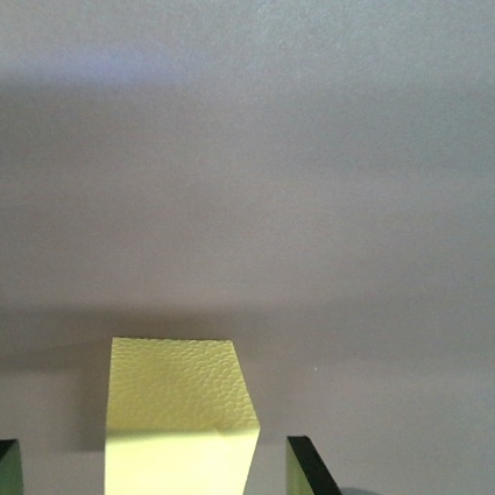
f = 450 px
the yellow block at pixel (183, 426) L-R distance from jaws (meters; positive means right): 0.011
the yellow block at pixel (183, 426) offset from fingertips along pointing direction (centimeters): 0.9
